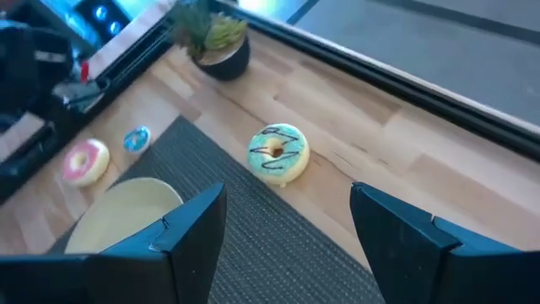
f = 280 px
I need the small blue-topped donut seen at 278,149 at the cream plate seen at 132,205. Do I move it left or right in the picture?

left

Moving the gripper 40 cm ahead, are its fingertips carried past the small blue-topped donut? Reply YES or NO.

YES

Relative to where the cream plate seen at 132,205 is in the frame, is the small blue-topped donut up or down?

up

